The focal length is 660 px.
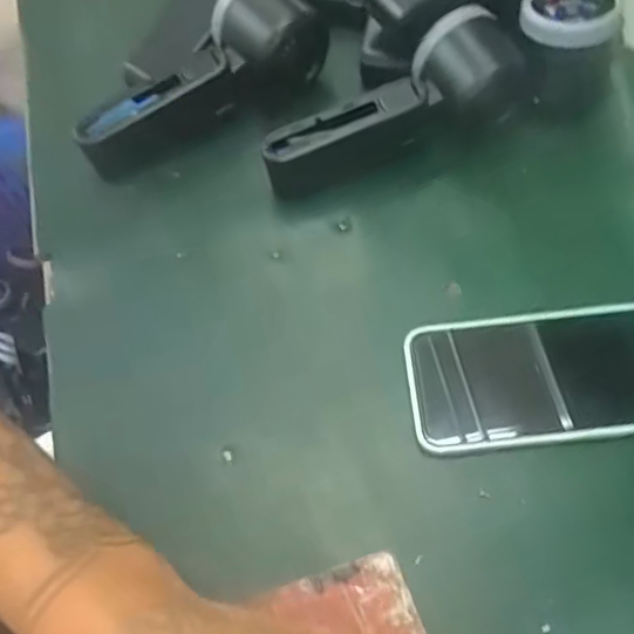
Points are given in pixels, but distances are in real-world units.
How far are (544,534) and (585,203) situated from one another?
199 millimetres

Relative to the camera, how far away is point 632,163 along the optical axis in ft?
1.34

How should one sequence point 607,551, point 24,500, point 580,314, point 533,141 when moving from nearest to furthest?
point 24,500 → point 607,551 → point 580,314 → point 533,141

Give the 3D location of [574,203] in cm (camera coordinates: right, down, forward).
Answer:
(15.6, -6.8, 40.5)

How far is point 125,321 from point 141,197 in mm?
105

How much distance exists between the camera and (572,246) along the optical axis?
392mm

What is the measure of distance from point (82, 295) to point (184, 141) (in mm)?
135

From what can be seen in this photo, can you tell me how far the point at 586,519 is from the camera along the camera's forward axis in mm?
340

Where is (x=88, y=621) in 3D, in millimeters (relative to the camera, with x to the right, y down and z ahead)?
(-84, 112, 236)

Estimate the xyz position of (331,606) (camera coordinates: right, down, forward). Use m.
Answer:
(0.006, 0.131, 0.287)

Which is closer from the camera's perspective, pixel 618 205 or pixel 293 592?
pixel 293 592

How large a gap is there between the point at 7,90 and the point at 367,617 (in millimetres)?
924

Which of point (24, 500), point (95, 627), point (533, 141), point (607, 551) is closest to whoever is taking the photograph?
point (95, 627)

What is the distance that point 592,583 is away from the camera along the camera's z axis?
12.82 inches

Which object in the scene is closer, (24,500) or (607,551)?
(24,500)

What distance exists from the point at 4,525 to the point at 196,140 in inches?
10.97

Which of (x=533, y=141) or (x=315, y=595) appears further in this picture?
(x=533, y=141)

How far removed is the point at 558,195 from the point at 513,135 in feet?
0.16

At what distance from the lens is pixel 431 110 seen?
16.26 inches

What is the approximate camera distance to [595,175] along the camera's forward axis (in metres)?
0.41

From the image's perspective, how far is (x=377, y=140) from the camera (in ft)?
1.36

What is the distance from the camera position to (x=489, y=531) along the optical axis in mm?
341

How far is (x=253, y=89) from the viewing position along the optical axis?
1.444 ft
